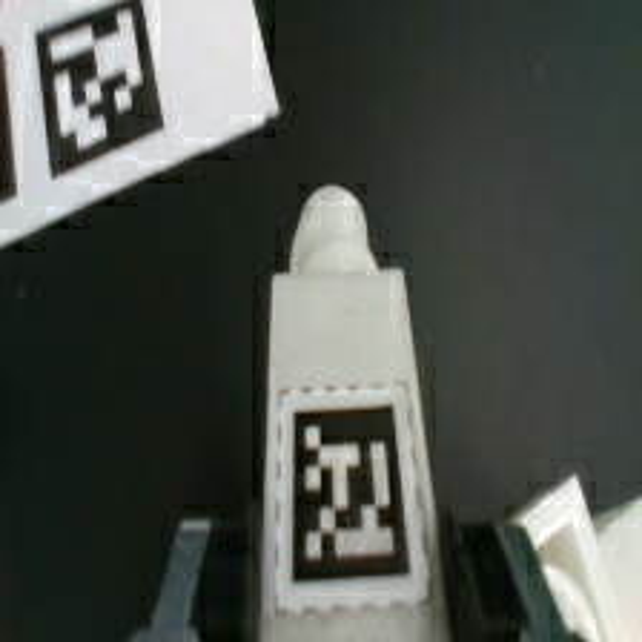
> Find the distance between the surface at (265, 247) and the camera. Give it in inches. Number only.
7.7
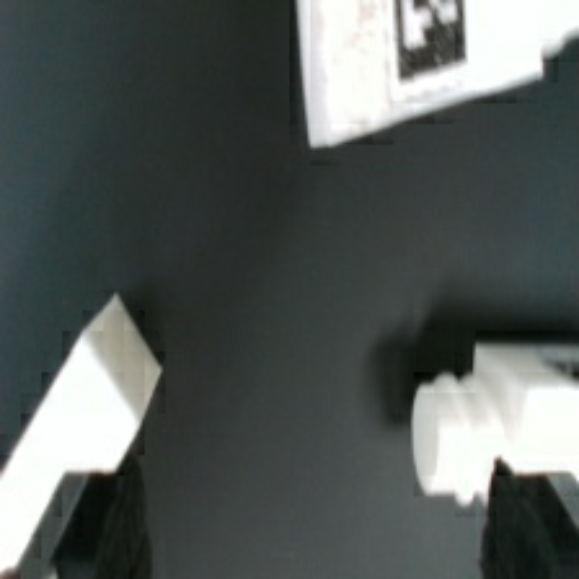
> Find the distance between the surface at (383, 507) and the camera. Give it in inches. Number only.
6.2
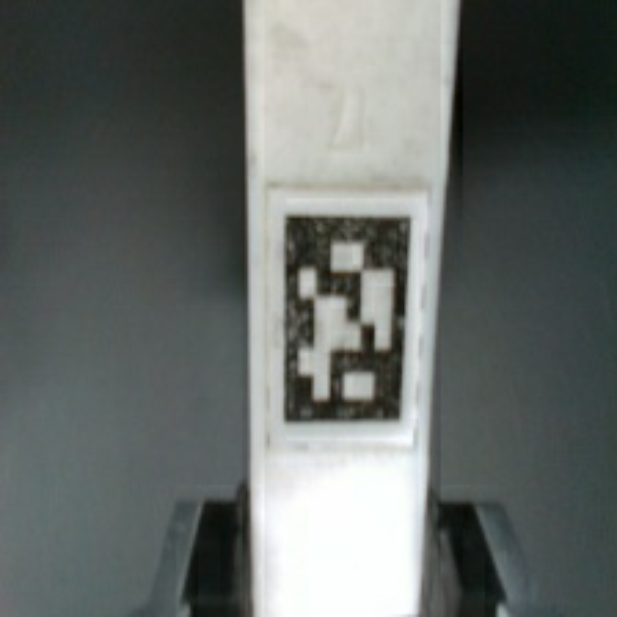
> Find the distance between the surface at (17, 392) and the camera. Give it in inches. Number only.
4.9
